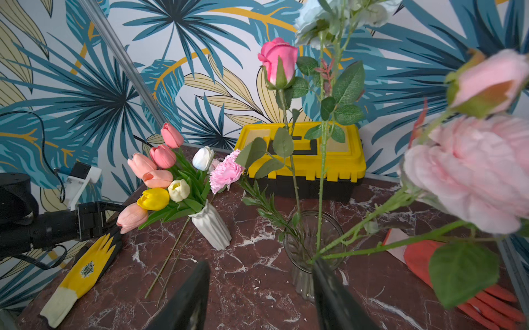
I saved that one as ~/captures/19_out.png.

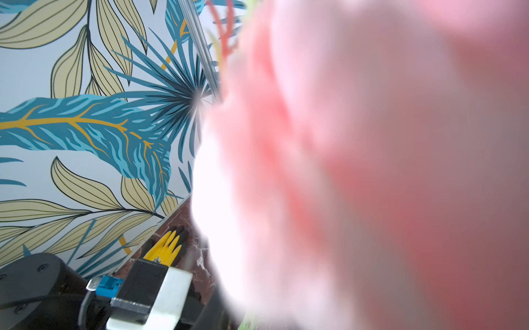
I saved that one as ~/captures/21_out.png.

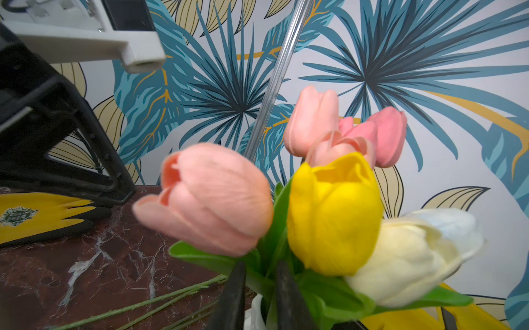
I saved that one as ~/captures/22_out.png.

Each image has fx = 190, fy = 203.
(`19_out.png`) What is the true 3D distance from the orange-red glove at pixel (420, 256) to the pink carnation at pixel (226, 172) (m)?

About 0.497 m.

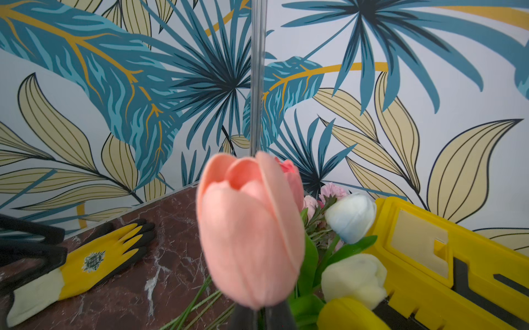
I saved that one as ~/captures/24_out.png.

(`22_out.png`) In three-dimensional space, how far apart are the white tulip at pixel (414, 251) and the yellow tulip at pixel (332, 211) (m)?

I'd say 0.041 m.

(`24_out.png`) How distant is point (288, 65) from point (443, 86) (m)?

~0.362 m

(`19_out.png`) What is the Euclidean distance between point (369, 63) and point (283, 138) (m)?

Just about 0.348 m.

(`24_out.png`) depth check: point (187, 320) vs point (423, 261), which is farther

Point (187, 320) is farther.

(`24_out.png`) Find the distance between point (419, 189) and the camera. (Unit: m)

I'd say 0.392 m.

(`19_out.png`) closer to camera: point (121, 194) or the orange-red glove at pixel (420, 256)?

Going with the orange-red glove at pixel (420, 256).

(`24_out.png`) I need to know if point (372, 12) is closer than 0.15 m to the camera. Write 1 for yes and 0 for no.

0

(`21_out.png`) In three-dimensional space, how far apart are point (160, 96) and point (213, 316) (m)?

0.701 m or so.

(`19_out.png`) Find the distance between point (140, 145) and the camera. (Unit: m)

It's roughly 0.839 m from the lens.

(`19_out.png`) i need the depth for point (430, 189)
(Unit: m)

0.120 m, roughly.

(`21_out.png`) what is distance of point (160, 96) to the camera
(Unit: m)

0.629 m or so.

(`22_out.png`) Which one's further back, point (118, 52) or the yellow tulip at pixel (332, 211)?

Point (118, 52) is farther.

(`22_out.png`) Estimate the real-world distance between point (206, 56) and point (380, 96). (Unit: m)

I get 0.471 m.

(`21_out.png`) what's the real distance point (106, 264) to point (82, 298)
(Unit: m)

My estimate is 0.609 m.

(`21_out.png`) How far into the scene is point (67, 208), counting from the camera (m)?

0.505 m, roughly.

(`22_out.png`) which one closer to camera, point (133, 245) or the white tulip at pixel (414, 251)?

The white tulip at pixel (414, 251).

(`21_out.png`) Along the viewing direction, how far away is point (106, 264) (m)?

About 0.620 m from the camera.

